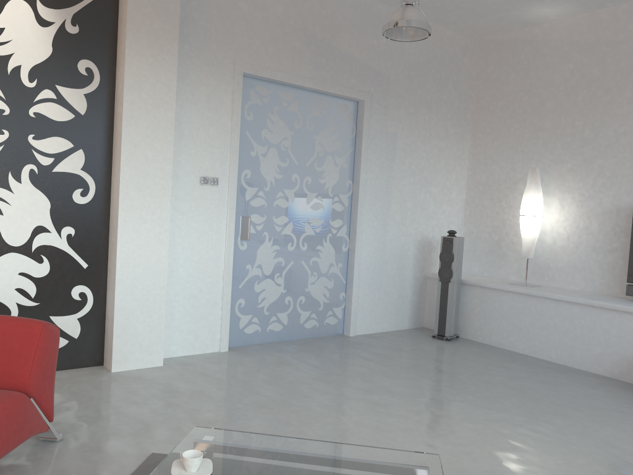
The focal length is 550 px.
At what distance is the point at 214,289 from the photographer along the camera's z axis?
4.80 metres

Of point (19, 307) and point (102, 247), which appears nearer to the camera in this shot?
point (19, 307)

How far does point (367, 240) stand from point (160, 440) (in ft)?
11.0

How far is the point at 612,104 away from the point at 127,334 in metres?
4.98

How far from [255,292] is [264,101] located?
179 centimetres

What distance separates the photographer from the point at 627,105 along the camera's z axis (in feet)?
17.4

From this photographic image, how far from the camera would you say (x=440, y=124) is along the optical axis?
6.42m

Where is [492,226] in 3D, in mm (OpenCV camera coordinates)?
(2083, -135, 6493)

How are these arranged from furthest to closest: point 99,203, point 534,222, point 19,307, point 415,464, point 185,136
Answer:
point 534,222, point 185,136, point 99,203, point 19,307, point 415,464

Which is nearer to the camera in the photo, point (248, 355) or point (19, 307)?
point (19, 307)

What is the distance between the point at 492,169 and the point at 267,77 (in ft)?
9.99

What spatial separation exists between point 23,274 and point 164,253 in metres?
0.98

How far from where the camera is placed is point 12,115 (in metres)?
3.77

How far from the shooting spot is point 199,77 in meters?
4.57

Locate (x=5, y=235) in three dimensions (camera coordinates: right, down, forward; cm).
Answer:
(-215, -1, 380)

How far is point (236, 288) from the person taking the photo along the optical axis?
198 inches

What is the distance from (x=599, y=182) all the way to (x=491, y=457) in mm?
3573

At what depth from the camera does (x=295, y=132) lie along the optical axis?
17.4 ft

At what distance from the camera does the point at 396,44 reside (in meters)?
5.90

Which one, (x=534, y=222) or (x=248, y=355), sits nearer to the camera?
(x=248, y=355)

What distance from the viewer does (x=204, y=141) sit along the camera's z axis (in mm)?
4640

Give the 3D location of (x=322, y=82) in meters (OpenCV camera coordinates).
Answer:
(0.06, -1.50, 5.31)

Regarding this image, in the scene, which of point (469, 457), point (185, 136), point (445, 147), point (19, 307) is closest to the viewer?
point (469, 457)
